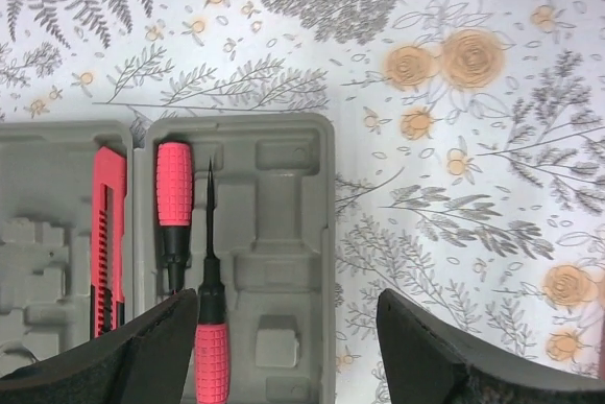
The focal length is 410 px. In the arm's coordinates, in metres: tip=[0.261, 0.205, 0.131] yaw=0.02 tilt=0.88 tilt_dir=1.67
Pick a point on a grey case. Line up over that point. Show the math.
Grey case: at (25, 171)
Spot straight below the gripper: (305, 279)
Error right in the picture ≈ -0.203 m
Error up in the picture ≈ 0.076 m
Picture right, in the arm's axes = (cos(yaw), sin(yaw)) = (cos(0.02), sin(0.02)) = (1.000, 0.020)
Picture up, in the arm's axes = (-sin(yaw), cos(yaw)) = (-0.020, 1.000)
Move = error right × picture right + error up × picture up = -0.203 × (1.000, 0.020) + 0.076 × (-0.020, 1.000) = (-0.205, 0.072) m
Goal = tip + move = (0.261, 0.205) + (-0.205, 0.072) = (0.056, 0.277) m
Distance to move = √((-0.205)² + 0.072²) = 0.217 m
Already lined up (within 0.02 m)? 0.217 ≥ 0.02, so no
